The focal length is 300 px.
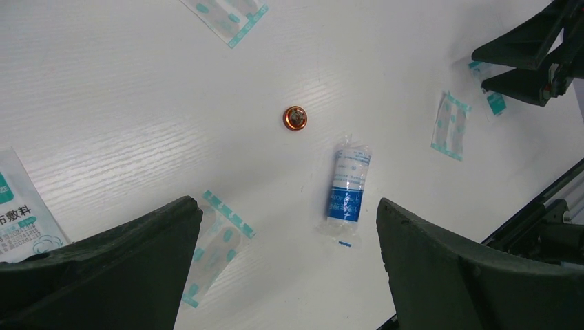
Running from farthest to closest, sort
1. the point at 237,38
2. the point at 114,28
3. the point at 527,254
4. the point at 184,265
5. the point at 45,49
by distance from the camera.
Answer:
the point at 527,254 > the point at 237,38 > the point at 114,28 > the point at 45,49 > the point at 184,265

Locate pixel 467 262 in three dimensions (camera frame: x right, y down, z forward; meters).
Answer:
(0.041, 0.023, 0.071)

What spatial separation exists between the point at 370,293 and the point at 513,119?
15.49 inches

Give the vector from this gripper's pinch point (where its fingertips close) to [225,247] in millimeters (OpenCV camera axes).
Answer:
(-62, 59, 134)

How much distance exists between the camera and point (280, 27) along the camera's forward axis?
0.323 metres

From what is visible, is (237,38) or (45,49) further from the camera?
(237,38)

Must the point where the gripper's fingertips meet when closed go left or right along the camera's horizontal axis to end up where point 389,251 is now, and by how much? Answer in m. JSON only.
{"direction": "right", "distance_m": 0.044}

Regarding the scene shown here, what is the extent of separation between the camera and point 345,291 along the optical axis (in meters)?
0.339

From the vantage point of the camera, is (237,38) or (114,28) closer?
(114,28)

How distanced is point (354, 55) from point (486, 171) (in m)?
0.286

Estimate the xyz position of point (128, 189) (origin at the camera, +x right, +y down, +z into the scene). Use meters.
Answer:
(-0.142, 0.018, 0.252)

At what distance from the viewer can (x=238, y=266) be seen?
0.288 meters

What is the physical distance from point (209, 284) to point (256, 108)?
17.7 cm

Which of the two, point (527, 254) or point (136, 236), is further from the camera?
point (527, 254)

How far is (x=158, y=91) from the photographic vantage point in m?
0.266

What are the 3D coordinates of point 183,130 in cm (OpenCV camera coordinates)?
(-10.3, -3.5, 27.4)

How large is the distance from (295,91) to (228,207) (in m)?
0.143

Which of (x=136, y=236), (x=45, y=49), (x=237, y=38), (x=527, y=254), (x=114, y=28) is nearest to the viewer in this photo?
(x=136, y=236)

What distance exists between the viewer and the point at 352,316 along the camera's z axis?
1.119 feet

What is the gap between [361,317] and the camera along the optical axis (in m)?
0.347

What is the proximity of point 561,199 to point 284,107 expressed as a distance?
566 mm

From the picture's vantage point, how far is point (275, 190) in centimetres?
30.9

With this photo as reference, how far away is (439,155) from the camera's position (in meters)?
0.418

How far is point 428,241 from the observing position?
8.9cm

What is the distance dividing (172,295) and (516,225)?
553 millimetres

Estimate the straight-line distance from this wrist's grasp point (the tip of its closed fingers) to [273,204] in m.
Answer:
0.161

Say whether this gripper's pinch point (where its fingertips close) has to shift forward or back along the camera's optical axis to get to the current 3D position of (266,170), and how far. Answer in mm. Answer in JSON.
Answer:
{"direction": "forward", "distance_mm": 157}
